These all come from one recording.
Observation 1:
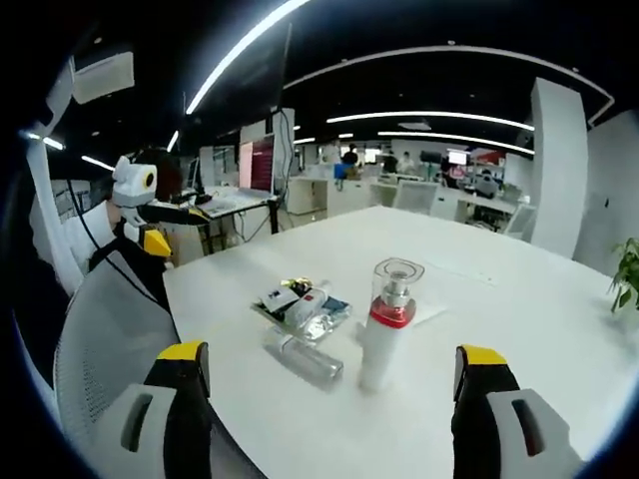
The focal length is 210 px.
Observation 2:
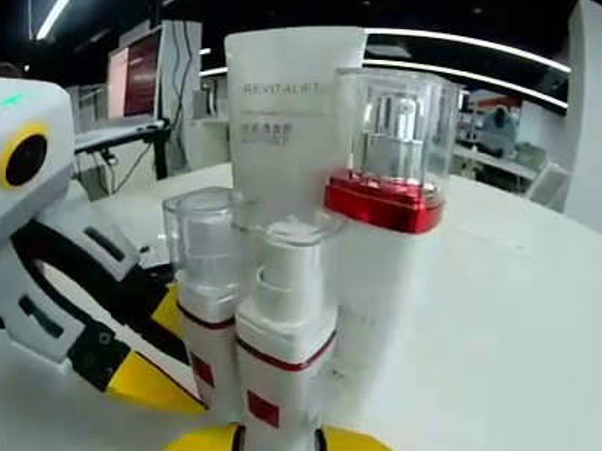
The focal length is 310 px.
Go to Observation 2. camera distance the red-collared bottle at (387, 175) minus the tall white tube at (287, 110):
-2 cm
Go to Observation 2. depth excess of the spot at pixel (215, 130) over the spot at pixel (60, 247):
341 cm
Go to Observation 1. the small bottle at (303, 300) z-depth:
35 cm
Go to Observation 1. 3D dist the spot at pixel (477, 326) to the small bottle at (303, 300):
33 cm
